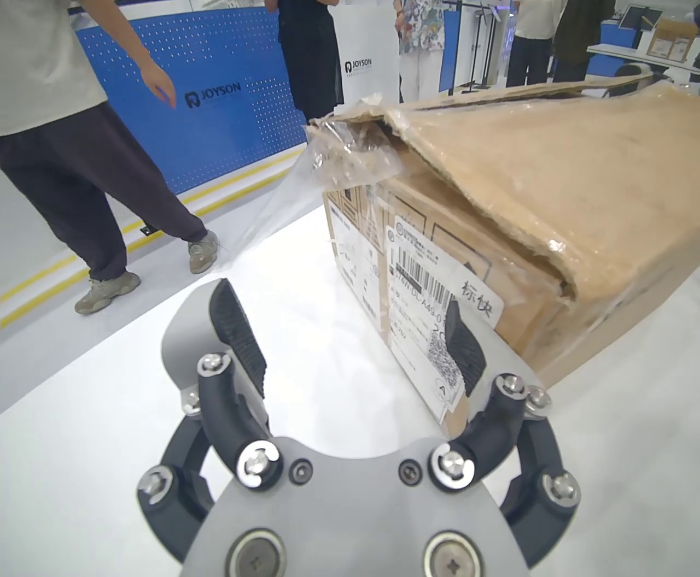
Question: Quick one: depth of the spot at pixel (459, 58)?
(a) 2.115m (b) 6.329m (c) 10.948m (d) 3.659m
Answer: d

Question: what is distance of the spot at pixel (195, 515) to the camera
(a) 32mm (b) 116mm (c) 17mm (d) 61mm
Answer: d

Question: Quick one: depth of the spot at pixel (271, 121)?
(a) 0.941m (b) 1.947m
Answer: b

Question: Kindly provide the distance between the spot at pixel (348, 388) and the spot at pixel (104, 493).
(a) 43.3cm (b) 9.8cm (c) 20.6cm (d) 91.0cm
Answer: c

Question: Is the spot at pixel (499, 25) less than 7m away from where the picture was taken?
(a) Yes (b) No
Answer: a

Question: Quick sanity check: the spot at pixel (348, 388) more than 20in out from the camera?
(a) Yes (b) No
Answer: b

